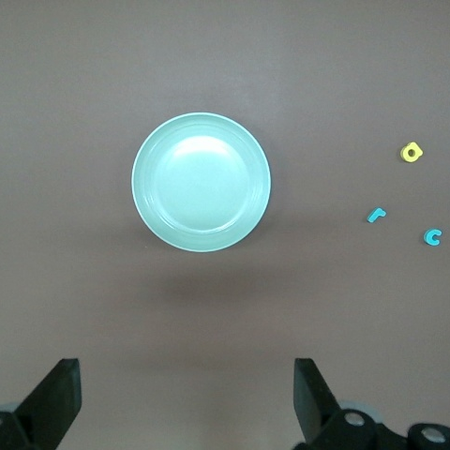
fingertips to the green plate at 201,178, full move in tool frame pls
0.5 centimetres to the left, 10.3 centimetres up and 38.2 centimetres forward
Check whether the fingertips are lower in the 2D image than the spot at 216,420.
no
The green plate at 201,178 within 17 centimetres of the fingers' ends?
no
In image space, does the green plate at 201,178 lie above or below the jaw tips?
above
